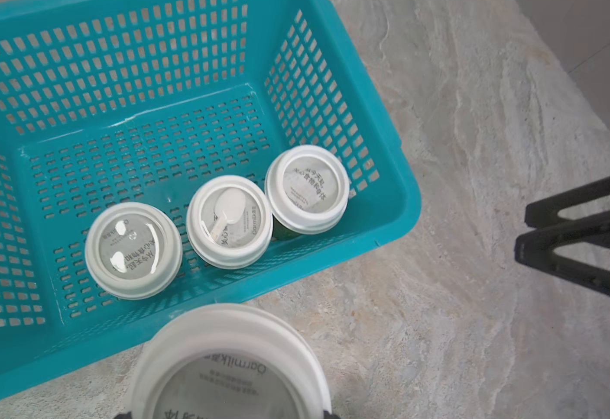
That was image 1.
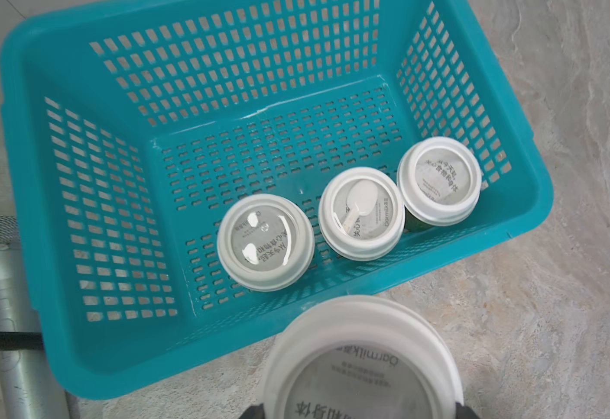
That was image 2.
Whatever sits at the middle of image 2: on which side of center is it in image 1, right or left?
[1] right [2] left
[2]
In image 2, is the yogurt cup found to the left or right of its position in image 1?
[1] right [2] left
[1]
